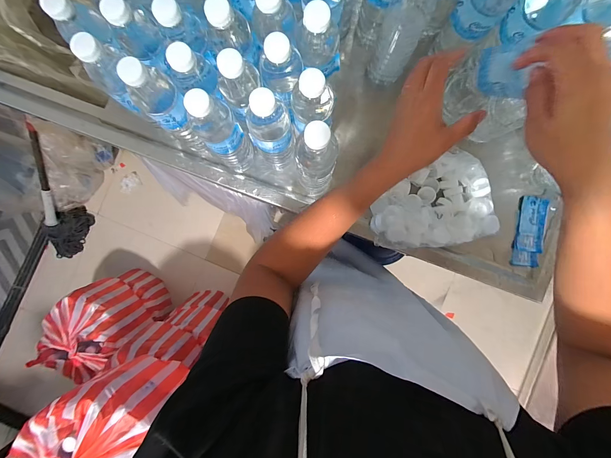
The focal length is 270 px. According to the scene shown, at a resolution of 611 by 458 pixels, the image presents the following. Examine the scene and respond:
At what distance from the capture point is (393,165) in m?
0.314

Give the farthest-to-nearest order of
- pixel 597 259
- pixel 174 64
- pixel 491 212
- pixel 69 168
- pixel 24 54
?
1. pixel 69 168
2. pixel 24 54
3. pixel 491 212
4. pixel 174 64
5. pixel 597 259

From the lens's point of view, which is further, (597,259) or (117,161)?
(117,161)

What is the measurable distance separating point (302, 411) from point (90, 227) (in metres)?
1.722

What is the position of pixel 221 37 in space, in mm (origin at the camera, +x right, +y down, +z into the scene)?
(-120, -272, 391)

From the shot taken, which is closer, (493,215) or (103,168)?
(493,215)

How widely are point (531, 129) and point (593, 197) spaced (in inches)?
3.22

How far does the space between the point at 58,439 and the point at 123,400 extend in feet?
0.423

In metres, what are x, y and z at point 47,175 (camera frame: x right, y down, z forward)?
(-1.212, -0.250, 1.288)

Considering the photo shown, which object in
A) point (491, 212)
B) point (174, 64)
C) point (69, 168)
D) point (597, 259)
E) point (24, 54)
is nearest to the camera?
point (597, 259)

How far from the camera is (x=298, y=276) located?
15.33 inches

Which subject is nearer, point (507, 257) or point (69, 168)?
point (507, 257)

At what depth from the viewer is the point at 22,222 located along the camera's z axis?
146.5 cm

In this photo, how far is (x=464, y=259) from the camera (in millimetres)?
519

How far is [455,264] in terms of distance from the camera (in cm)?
51.9

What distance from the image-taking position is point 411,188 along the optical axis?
0.513 metres

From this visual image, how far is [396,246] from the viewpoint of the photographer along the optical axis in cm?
49.5

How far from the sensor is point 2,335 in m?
1.485

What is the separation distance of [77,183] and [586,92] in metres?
1.807

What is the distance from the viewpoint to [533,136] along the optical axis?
0.262m

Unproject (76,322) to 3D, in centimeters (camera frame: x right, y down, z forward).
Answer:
(-84.3, 34.4, 100.9)

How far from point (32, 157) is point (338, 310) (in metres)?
1.692

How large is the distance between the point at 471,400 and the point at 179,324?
1.066 meters
